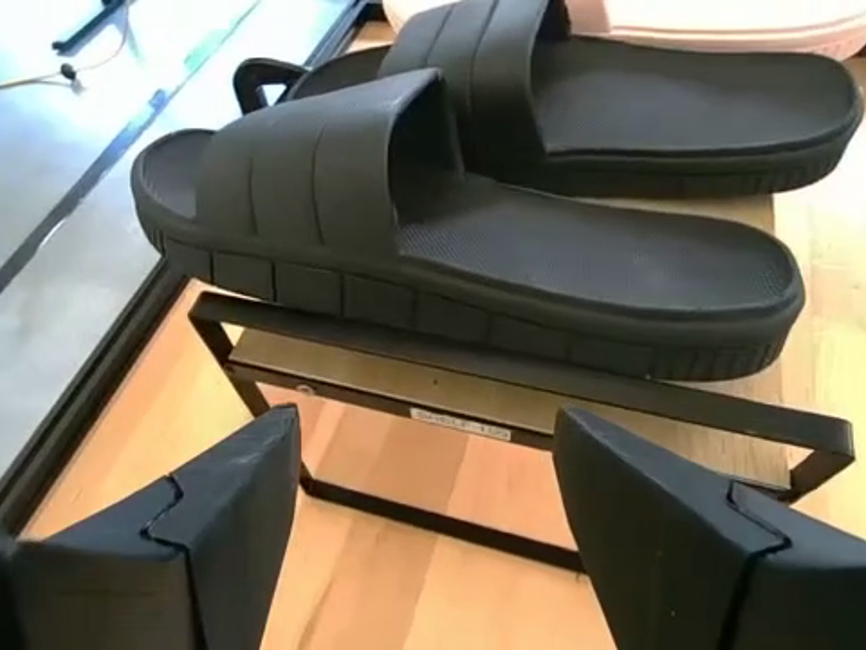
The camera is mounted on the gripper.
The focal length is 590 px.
Give the sideways, vertical and forward/back distances from the fingertips to the black slide @ (320, 208). I need it in cm. Round it. Format: JSON Positive means right and down and forward.

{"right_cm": -3, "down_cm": -3, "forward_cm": 8}

How far in the gripper's pointing direction does the pink slide @ (825, 27) lie beyond the fingertips in cm? Round it. Format: JSON

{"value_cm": 20}

Along the hand's up/down axis, how far is the pink slide @ (825, 27) from the gripper's pointing line in cm? Round it. Format: JSON Count down as positive.

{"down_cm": -10}

Left of the end effector or right of it, where's the pink slide @ (825, 27)? Format: JSON

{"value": "right"}

